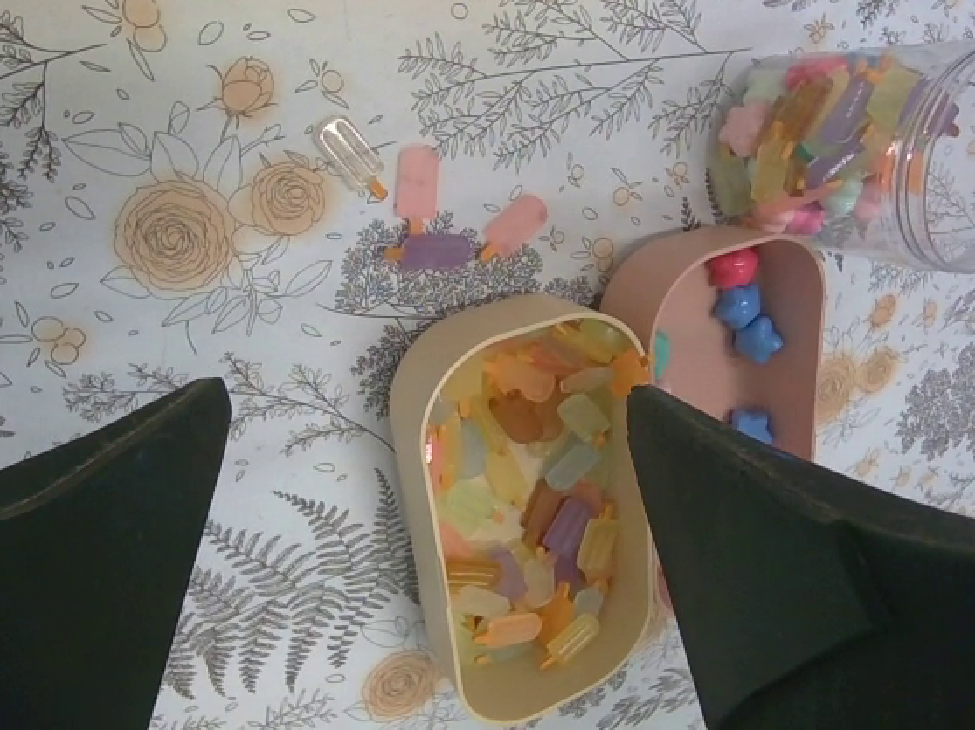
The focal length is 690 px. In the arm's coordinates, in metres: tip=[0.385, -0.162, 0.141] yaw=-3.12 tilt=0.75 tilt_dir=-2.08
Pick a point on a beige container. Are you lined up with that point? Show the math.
Beige container: at (505, 694)
Going straight down, the gripper lands at: (291, 293)
Gap right in the image ≈ 0.082 m
Gap up in the image ≈ -0.189 m
Image right, in the arm's axes = (cos(yaw), sin(yaw)) = (cos(-3.12), sin(-3.12)) = (-1.000, -0.022)
Image up, in the arm's axes = (-sin(yaw), cos(yaw)) = (0.022, -1.000)
Move = gap right × image right + gap up × image up = 0.082 × (-1.000, -0.022) + (-0.189) × (0.022, -1.000) = (-0.086, 0.187) m
New position = tip + move = (0.385, -0.162) + (-0.086, 0.187) = (0.299, 0.025) m
Distance to move = √((-0.086)² + 0.187²) = 0.206 m
Lined up (within 0.02 m)? 0.206 ≥ 0.02, so no
